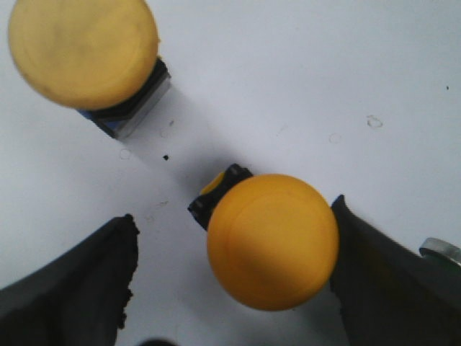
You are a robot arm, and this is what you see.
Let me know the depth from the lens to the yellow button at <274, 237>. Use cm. 9.8cm.
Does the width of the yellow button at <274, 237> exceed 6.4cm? No.
